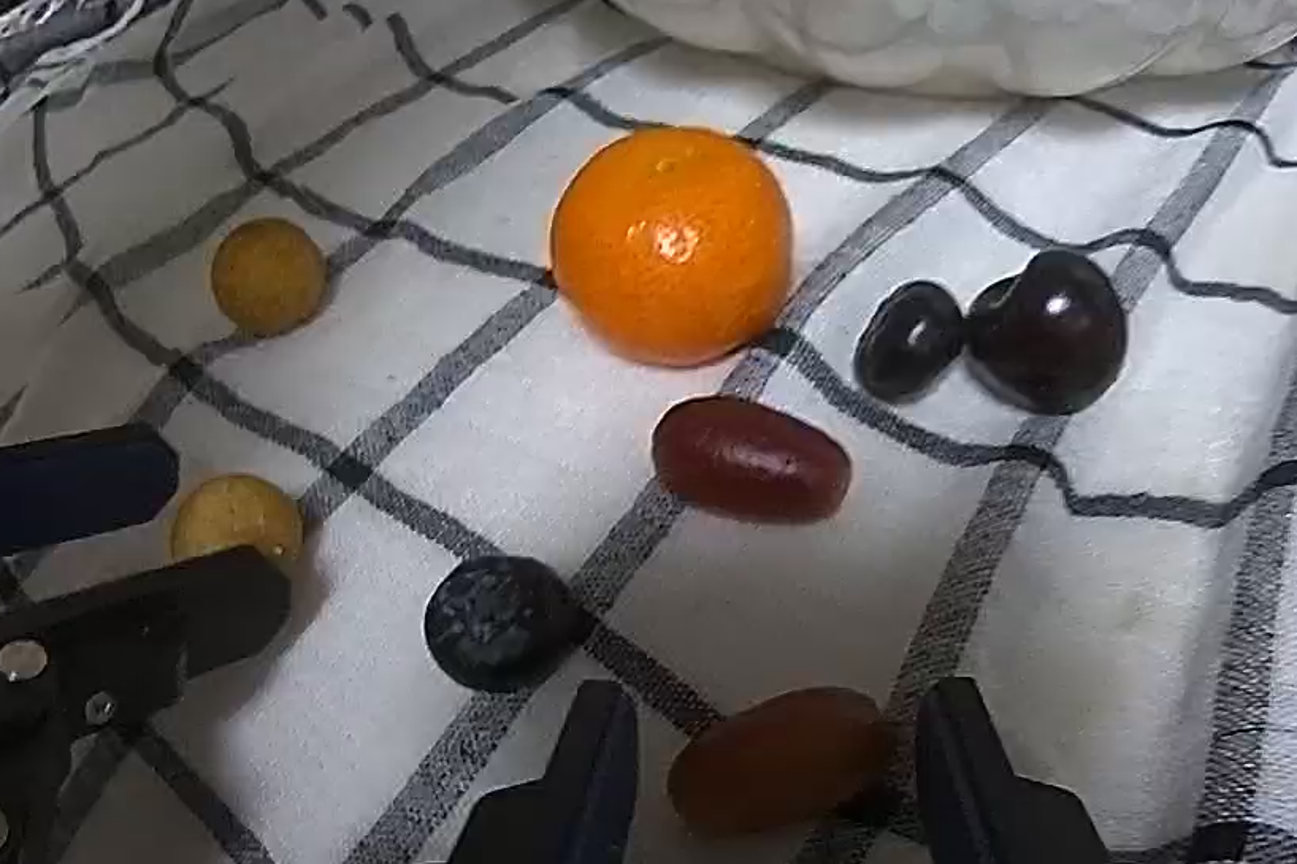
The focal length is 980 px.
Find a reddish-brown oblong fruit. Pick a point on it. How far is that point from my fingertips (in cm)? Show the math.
Where the fingertips would meet: pixel (785, 711), depth ≈ 12.9 cm
Reddish-brown oblong fruit: pixel (730, 457), depth ≈ 15.3 cm
Forward = object depth - fingertip depth = 15.3 - 12.9 = 2.4 cm
Right of the fingertips ≈ -0.8 cm
Down from the fingertips ≈ -3.4 cm
Straight-line distance = √(forward² + right² + down²) = √(2.4² + (-0.8)² + (-3.4)²) = 4.2 cm
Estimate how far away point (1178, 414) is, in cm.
16.9
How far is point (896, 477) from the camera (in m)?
0.16
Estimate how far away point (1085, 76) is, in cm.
20.5
